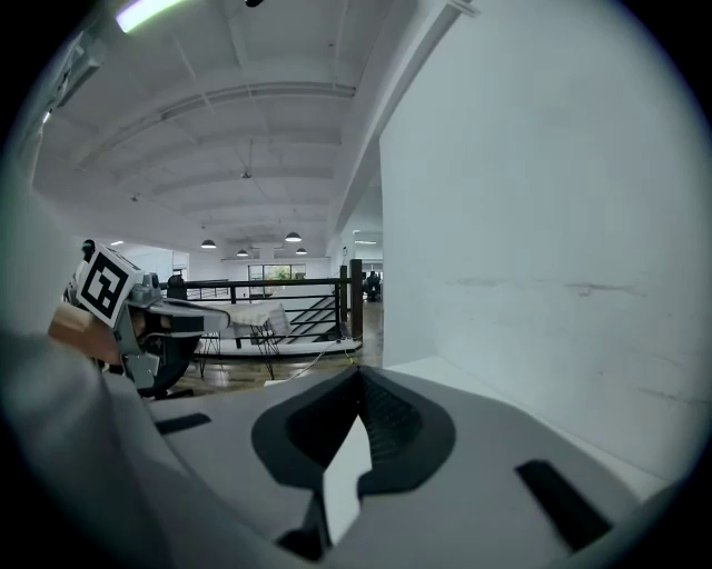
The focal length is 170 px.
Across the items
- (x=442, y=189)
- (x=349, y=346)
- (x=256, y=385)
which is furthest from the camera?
(x=349, y=346)

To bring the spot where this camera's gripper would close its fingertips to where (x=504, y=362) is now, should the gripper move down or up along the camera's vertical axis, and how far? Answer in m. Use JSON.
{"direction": "down", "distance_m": 0.149}

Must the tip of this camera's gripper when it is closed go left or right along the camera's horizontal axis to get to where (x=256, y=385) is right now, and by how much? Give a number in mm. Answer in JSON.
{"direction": "left", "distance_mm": 1058}

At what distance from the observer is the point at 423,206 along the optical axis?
0.66 metres

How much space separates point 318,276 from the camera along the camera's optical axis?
5540 millimetres

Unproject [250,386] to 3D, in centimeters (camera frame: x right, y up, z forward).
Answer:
(-111.2, -105.2, 140.9)

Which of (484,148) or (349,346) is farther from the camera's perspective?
(349,346)

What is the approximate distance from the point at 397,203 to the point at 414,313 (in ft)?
2.00

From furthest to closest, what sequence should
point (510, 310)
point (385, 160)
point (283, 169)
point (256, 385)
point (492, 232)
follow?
1. point (283, 169)
2. point (256, 385)
3. point (385, 160)
4. point (492, 232)
5. point (510, 310)

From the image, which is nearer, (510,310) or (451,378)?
(510,310)

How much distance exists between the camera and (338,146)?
2.69 meters

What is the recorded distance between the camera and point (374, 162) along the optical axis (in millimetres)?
1427

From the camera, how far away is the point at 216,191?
372.8 cm

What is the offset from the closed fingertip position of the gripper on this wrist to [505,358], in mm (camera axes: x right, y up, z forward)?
(384, -136, 221)

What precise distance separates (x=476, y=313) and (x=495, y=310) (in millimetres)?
66

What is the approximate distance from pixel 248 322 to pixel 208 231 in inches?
242.94

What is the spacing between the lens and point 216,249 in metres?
5.03

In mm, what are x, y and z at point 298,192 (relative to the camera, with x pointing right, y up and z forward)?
(-1814, 2799, 4585)

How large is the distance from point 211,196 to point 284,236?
2719 millimetres

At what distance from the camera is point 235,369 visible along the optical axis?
5.457 ft

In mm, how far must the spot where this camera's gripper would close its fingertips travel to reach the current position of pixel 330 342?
2499

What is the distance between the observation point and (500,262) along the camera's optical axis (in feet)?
1.17

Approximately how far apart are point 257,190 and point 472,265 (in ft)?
18.62

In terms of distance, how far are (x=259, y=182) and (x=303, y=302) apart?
3849 millimetres

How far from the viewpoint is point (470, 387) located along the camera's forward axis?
1.237 ft

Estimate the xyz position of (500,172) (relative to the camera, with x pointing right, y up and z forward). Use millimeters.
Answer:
(370, 293, 311)

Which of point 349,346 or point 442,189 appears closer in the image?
point 442,189
